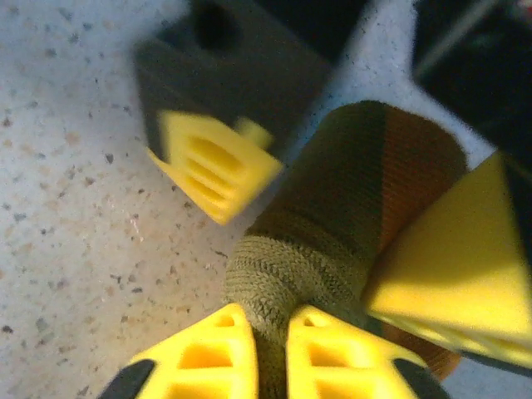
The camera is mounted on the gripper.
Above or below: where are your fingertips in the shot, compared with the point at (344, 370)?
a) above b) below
a) above
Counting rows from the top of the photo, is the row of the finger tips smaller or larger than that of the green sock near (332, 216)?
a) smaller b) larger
b) larger
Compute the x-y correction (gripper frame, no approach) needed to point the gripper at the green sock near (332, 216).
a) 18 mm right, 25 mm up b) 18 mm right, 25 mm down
a) 18 mm right, 25 mm up
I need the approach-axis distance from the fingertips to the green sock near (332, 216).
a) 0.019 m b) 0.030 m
a) 0.019 m
